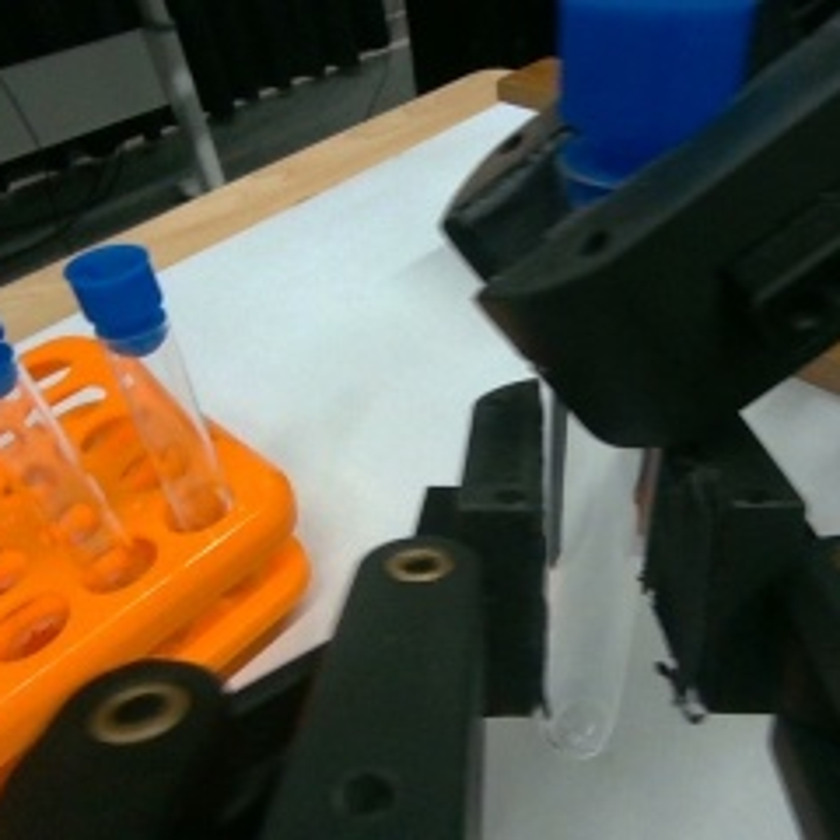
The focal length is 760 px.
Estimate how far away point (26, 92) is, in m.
1.43
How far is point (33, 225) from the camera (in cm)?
175.8
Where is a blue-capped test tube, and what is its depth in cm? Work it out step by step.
Pixel: (110, 274)
Edges: (126, 397), (184, 372)
Size in pixels = sqrt((184 - 126)**2 + (397 - 372)**2) = 63 px
True size ~ 1.3 cm
Distance from the camera = focal length * true size / size in pixels = 760 * 1.3 / 63 = 15.7 cm
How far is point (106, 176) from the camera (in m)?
1.93
